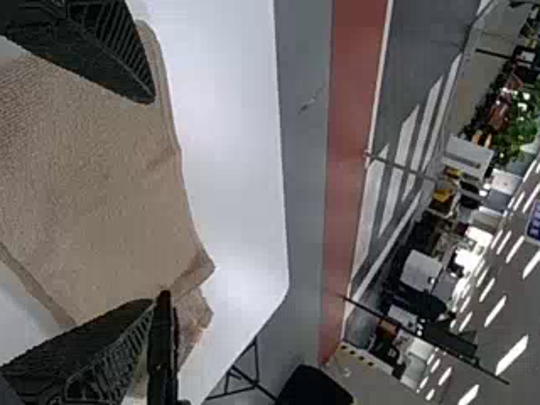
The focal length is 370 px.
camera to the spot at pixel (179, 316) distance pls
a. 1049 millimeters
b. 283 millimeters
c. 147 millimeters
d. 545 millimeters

d

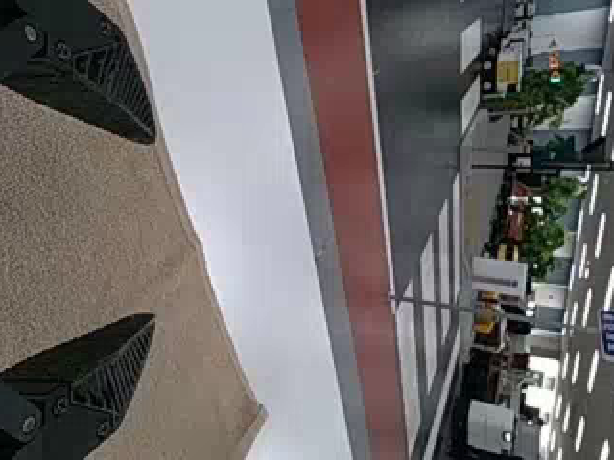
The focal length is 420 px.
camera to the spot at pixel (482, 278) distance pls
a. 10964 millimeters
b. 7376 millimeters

b

